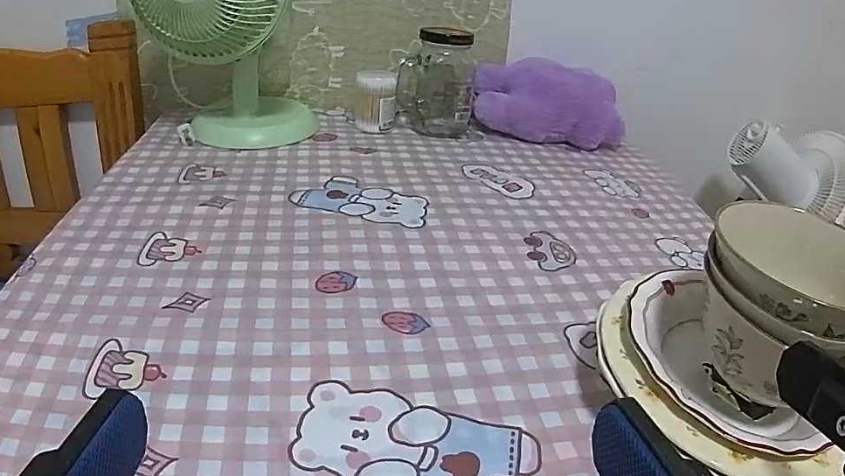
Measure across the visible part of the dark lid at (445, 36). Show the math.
Actual span ≈ 7.0 cm
Edge pixels: (419, 36), (474, 36)
Apparent span = 474 − 419 = 55 px
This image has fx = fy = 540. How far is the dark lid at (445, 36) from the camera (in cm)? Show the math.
Distance = focal length × actual span / apparent span = 540 × 7.0 / 55 = 68.7 cm
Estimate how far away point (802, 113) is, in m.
0.801
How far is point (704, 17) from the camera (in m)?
0.721
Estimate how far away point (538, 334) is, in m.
0.361
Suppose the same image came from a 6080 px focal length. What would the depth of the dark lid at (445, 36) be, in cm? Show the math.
Distance = focal length × actual span / apparent span = 6080 × 7.0 / 55 = 773.8 cm
